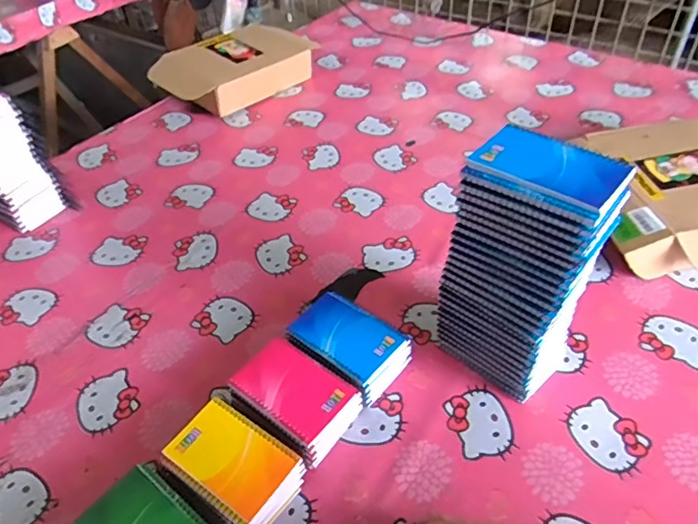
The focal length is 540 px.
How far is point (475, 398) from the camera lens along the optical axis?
2.180 ft

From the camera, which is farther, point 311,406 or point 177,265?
point 177,265

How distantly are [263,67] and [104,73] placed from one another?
4.638ft

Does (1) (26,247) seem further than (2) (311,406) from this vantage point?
Yes

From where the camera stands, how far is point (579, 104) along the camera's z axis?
1.18 meters

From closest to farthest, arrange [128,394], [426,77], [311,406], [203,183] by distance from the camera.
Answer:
1. [311,406]
2. [128,394]
3. [203,183]
4. [426,77]

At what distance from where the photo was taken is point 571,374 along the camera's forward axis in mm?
686

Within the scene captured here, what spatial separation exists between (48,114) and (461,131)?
6.385 ft

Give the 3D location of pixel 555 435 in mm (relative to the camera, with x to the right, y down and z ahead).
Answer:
(240, 203, 626)

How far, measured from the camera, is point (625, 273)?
79.3 cm

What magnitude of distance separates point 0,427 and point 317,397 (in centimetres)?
41.3

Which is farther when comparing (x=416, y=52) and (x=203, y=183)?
(x=416, y=52)

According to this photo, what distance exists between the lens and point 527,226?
20.05 inches

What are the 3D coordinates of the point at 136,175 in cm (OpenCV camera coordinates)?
(-42.1, -17.1, 106.6)

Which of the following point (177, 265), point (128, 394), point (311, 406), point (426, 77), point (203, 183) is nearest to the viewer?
point (311, 406)

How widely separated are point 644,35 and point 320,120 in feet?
2.78

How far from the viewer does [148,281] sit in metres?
0.85

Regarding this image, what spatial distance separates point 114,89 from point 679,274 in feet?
7.59

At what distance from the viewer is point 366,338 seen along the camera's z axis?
2.205 ft

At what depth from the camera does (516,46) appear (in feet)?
4.72

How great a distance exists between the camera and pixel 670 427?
0.63 m

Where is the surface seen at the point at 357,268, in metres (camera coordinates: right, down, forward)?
(0.014, 0.011, 0.841)

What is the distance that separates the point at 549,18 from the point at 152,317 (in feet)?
4.09
